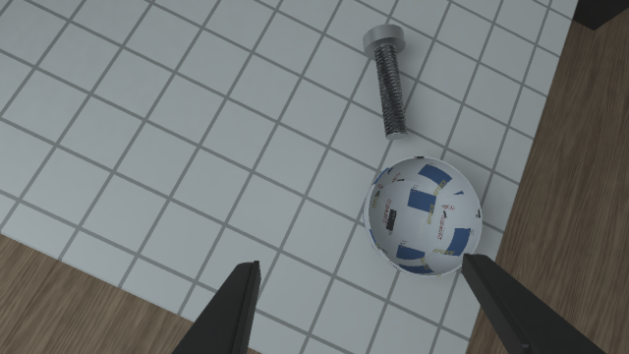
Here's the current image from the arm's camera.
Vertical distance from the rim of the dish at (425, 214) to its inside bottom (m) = 0.038
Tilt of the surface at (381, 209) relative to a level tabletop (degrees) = 0
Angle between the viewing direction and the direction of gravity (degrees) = 14
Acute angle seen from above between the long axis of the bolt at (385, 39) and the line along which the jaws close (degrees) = 87
